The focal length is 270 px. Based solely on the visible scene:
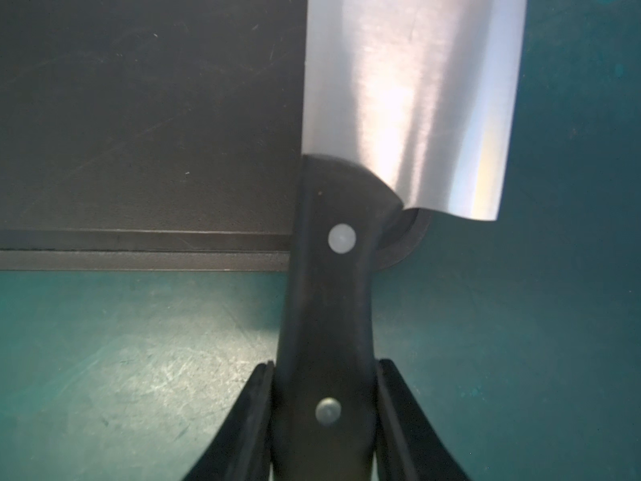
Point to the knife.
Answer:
(409, 105)

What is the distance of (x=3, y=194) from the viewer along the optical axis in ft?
0.445

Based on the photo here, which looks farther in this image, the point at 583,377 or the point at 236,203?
the point at 583,377

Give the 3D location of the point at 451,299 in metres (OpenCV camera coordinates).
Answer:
(0.083, 0.035, 0.175)

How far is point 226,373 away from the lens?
0.499 feet

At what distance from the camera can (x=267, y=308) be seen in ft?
0.514

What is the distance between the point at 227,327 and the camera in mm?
153

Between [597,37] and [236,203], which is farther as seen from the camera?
[597,37]

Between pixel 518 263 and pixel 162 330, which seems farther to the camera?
pixel 518 263

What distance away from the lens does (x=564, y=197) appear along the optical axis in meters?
0.191

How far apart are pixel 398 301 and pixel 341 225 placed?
0.350ft

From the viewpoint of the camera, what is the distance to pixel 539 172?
0.621ft

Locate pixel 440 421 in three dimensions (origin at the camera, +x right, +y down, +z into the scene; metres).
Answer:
(0.074, 0.104, 0.170)

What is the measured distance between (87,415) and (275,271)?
0.121 metres

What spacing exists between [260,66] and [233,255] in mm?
108

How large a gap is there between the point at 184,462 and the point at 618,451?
0.909ft

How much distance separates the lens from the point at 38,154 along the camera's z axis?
0.457 ft

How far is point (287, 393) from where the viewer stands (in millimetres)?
73
